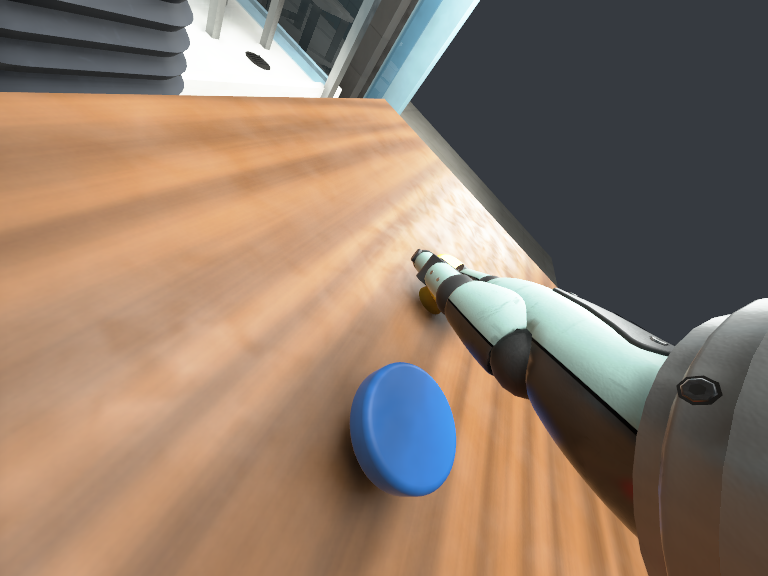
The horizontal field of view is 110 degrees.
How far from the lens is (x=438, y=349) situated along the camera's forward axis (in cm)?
25.4

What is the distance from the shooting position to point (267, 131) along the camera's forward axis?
265 mm

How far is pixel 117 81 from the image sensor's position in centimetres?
37.6

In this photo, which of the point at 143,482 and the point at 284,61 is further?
the point at 284,61

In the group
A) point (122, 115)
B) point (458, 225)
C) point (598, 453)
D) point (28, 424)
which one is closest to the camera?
point (598, 453)

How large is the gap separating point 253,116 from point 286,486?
1.006ft

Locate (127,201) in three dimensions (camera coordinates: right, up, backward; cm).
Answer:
(-14.7, 4.9, -15.4)

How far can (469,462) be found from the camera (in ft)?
0.683

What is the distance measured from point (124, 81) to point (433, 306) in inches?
20.99

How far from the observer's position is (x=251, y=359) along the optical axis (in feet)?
0.496

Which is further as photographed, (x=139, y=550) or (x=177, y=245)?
(x=177, y=245)

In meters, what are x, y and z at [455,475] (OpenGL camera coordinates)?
(0.052, -0.135, -0.194)

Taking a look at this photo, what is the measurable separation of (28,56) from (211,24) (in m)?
1.799

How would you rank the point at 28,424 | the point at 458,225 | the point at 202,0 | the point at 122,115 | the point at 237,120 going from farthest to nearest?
the point at 202,0, the point at 458,225, the point at 237,120, the point at 122,115, the point at 28,424

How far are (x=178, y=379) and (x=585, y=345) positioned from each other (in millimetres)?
160

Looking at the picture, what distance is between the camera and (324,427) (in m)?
0.157

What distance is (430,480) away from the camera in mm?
133

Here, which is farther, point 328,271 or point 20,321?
point 328,271

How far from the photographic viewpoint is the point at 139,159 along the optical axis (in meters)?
0.171

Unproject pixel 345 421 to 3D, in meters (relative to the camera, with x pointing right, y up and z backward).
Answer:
(-0.024, -0.082, -0.166)

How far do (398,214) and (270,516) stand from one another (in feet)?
0.992

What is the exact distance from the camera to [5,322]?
105mm

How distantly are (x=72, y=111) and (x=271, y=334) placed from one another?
0.584 ft
